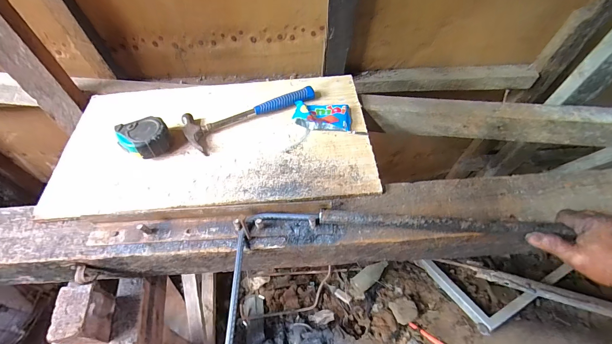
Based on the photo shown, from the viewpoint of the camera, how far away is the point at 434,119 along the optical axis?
2.103ft

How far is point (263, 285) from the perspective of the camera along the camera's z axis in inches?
49.86

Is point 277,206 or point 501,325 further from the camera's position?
point 501,325

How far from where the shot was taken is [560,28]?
85.0 cm

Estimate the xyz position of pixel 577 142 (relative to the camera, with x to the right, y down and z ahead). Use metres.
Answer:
(0.607, -0.067, 0.662)

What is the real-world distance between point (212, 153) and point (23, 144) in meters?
0.981

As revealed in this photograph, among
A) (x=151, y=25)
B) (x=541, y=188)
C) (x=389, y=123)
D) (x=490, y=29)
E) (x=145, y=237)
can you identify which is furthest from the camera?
(x=490, y=29)

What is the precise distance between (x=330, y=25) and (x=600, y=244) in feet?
2.093

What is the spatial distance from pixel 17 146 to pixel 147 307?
95.1 cm

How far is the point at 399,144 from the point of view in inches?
50.81

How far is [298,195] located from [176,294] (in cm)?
88.2

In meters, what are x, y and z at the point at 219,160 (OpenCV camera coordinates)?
(-0.158, -0.020, 0.540)

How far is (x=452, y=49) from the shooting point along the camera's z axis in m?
0.900

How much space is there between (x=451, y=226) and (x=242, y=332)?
1.002 m

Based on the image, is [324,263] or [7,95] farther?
[7,95]

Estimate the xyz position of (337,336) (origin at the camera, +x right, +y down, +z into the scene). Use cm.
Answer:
(11.7, 61.2, 110.3)

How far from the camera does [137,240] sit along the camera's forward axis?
0.463 m

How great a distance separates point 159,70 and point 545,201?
0.935m

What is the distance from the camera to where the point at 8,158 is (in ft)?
3.545

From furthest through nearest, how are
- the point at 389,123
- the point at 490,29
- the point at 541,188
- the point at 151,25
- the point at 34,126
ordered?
the point at 34,126 > the point at 490,29 > the point at 151,25 > the point at 389,123 > the point at 541,188

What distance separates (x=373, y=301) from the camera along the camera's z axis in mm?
1200

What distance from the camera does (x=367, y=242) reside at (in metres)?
0.460

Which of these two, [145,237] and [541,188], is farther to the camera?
[541,188]
